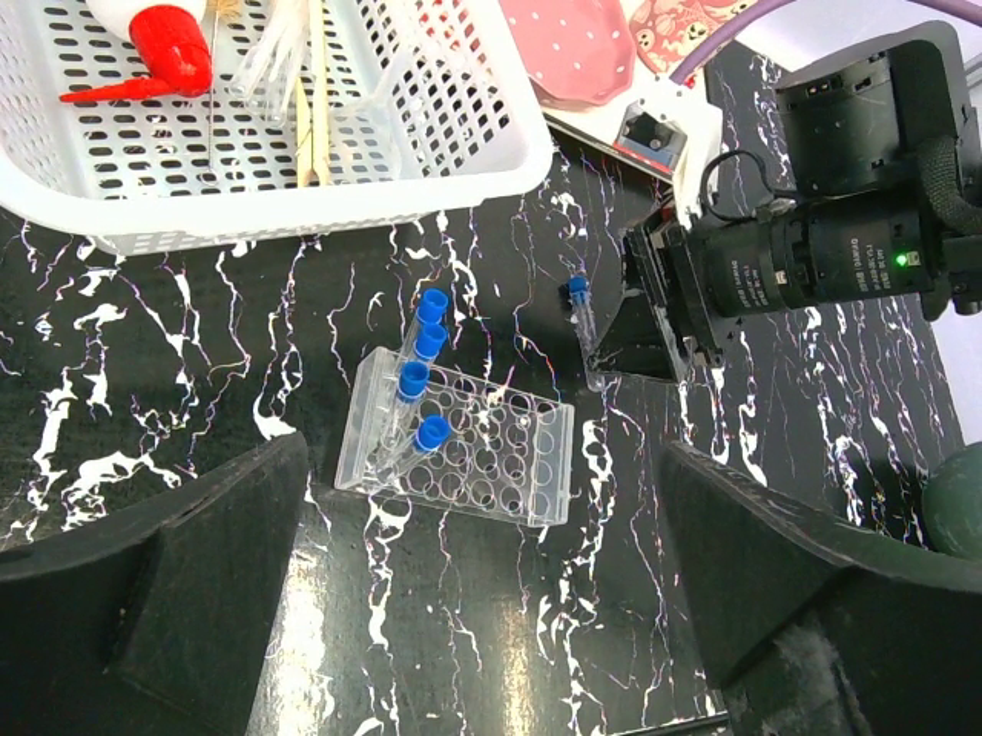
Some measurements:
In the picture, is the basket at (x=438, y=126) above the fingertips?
Yes.
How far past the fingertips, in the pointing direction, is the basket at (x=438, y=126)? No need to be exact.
286 millimeters.
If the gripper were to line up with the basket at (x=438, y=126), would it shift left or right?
Left.
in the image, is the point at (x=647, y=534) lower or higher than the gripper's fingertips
Lower.
